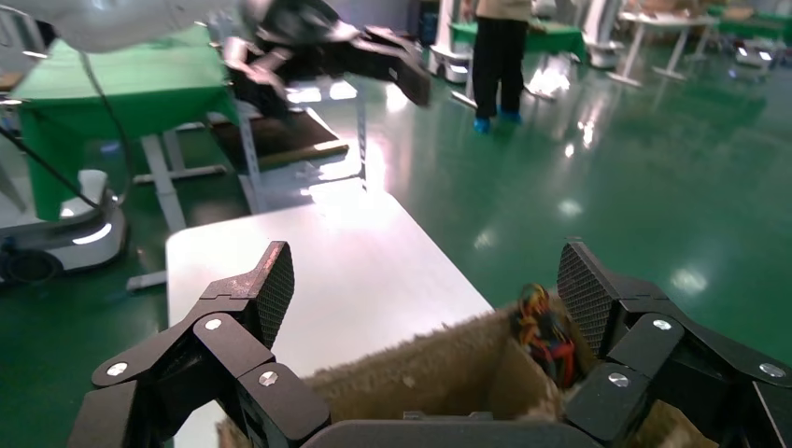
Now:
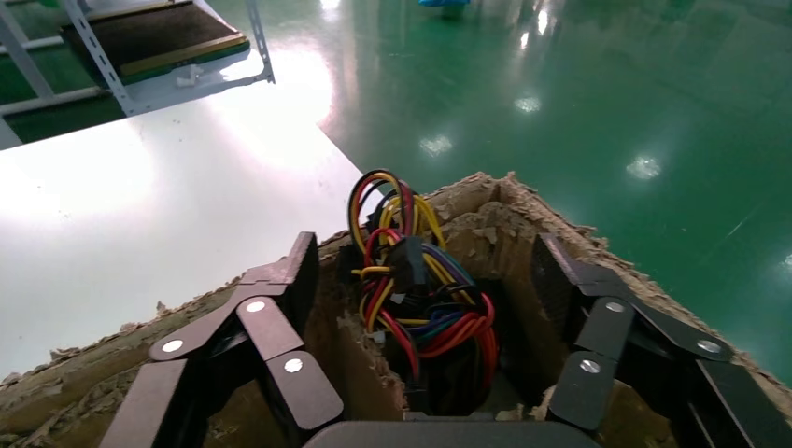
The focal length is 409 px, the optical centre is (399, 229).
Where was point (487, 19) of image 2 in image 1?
[536, 135]
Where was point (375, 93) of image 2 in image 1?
[438, 190]
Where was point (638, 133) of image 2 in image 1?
[674, 244]
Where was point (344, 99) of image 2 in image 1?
[410, 192]
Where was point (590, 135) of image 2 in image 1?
[629, 243]
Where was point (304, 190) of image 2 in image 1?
[418, 273]
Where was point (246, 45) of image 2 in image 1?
[345, 149]
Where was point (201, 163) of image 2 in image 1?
[345, 246]
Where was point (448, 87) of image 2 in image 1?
[501, 189]
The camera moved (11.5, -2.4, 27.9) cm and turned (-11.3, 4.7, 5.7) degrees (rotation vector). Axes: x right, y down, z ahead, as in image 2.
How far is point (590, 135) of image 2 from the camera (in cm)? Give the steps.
Same point in image 1: (629, 243)
Lens distortion: small
With the camera's turn undone = (629, 243) rotated by (11.3, -4.7, -5.7) degrees = (587, 142)
Disparity in y = 142 - 135 = 7 px, too small to triangulate
Depth ≈ 197.6 cm
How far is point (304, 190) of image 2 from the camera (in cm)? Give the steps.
Same point in image 1: (418, 273)
Lens distortion: small
With the camera's turn undone = (418, 273) rotated by (11.3, -4.7, -5.7) degrees = (385, 192)
Disparity in x = 385 - 304 = 81 px
Pixels from centre = 385 - 399 = -14 px
Depth = (focal length × move right - pixels from centre × move ahead) / disparity = (409 × 11.5 - (-14) × 27.9) / 81 = (4703.5 - (-390.6)) / 81 = 5094.1 / 81 = 62.9 cm
